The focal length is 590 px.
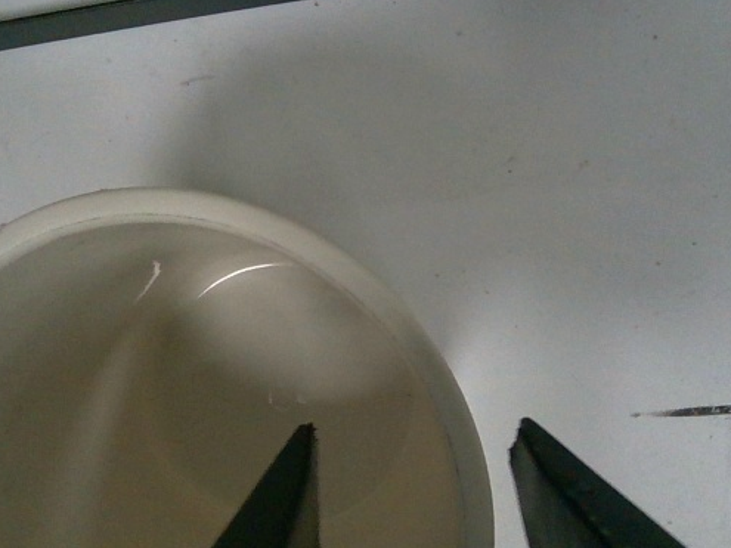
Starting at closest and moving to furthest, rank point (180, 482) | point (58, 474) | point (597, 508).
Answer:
point (597, 508) → point (58, 474) → point (180, 482)

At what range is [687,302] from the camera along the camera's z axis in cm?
15.6

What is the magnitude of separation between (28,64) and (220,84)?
0.191 ft

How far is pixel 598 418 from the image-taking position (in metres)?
0.158

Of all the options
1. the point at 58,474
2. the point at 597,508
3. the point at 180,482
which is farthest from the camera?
the point at 180,482

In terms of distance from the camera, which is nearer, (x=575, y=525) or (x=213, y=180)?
(x=575, y=525)

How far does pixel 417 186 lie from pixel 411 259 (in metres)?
0.020

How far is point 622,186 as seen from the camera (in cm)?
15.7

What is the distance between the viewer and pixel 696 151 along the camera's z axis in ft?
0.511

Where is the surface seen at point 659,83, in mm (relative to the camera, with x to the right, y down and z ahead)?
(75, -49, 156)

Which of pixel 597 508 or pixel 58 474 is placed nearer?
pixel 597 508

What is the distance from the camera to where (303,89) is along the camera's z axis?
163mm

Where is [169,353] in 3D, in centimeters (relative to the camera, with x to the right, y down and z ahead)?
(-5.4, 2.2, 15.9)

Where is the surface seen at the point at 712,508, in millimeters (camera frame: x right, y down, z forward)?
(92, 63, 157)

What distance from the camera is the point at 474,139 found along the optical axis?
15.9cm

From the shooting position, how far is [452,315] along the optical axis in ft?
0.525

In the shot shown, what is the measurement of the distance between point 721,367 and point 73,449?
0.163 m

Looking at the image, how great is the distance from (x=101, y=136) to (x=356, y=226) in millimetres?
78

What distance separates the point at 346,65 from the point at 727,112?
0.325 feet

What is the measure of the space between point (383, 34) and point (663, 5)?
0.072 m

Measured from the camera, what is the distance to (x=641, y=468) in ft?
0.518

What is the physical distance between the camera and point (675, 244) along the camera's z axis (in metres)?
0.156
